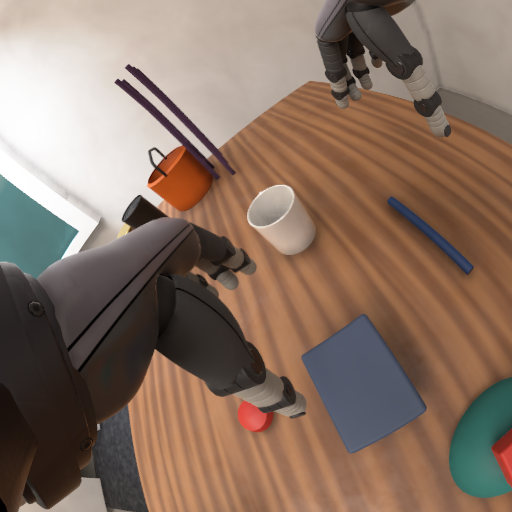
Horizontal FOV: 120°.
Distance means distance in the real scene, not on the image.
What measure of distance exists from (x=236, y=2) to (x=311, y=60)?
0.55 m

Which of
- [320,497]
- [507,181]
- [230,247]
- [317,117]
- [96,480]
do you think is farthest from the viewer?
[96,480]

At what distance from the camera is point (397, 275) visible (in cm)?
30.9

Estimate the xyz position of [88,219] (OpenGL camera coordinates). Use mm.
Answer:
(-985, 215, -1190)

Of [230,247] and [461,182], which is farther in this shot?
[461,182]

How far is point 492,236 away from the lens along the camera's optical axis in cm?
23.5

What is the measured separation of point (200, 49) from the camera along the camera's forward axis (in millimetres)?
891

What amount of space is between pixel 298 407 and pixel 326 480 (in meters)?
0.24

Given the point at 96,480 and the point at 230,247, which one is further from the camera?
the point at 96,480

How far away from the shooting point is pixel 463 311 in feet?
0.75

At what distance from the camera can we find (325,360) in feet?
0.79

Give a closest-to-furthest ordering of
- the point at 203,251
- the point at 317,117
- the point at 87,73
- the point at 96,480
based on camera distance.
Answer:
1. the point at 203,251
2. the point at 317,117
3. the point at 87,73
4. the point at 96,480

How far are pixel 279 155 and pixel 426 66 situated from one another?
191.3 centimetres

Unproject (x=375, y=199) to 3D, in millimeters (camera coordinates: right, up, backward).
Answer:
(212, 100, -390)

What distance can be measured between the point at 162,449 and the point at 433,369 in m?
0.51

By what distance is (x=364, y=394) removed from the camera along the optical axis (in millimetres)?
199

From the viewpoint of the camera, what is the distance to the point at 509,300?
0.19 metres

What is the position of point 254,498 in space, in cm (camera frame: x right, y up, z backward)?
(-0.2, -36.6, -23.8)

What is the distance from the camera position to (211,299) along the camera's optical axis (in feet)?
0.27

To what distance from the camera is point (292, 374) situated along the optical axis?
0.33 m

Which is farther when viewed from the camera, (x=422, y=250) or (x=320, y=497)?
(x=422, y=250)

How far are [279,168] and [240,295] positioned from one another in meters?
0.34

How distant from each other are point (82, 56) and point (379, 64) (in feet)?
4.40
